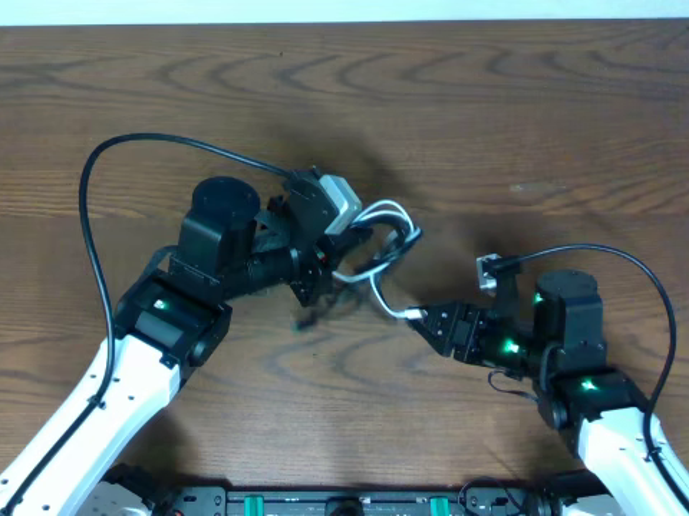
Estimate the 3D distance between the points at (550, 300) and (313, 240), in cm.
24.5
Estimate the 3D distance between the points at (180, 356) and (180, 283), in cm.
7.7
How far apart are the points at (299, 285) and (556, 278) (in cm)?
26.3
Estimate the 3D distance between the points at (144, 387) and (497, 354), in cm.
40.7
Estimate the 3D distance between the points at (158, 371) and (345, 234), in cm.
23.4
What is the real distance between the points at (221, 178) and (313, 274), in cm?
13.1
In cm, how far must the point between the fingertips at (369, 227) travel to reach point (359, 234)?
3.1
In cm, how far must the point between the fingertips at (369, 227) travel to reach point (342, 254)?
4.3
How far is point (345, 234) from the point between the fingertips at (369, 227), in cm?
5.8
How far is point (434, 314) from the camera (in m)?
0.830
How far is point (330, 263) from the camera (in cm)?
60.7
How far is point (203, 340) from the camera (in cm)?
53.7
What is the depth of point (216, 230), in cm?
51.0
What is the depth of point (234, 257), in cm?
55.3
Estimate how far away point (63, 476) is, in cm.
44.6
